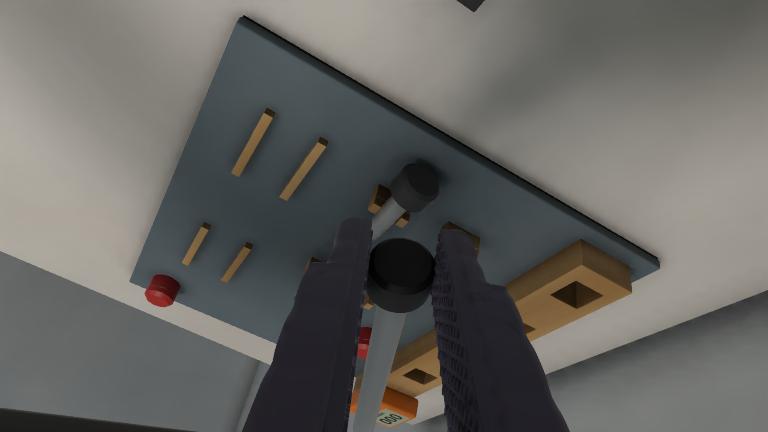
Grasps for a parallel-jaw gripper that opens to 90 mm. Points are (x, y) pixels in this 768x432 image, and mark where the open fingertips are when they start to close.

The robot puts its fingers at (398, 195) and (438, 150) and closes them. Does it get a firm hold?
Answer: Yes

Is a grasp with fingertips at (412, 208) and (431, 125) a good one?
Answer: No

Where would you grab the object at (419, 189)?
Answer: [[376, 148], [452, 199]]

